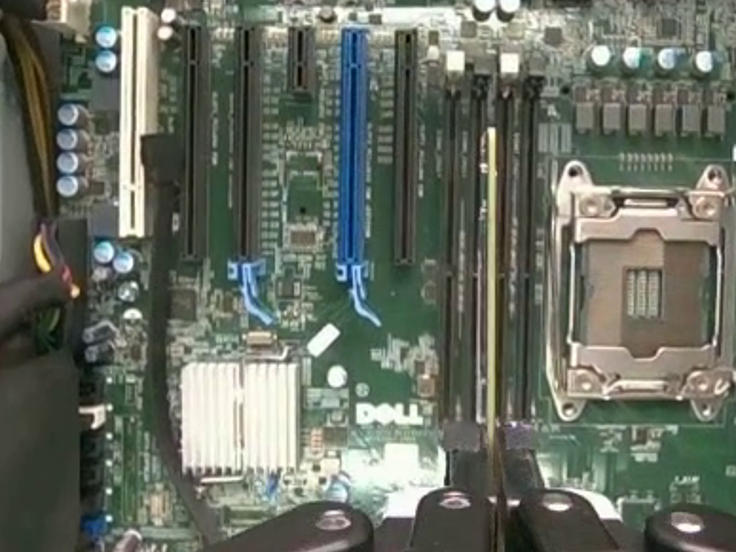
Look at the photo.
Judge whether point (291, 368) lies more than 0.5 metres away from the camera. No
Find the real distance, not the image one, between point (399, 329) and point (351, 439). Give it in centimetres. 4.8
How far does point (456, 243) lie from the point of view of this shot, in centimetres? 29.3
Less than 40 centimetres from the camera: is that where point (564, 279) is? Yes
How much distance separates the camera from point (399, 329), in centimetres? 30.1
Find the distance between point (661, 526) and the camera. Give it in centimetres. 10.0
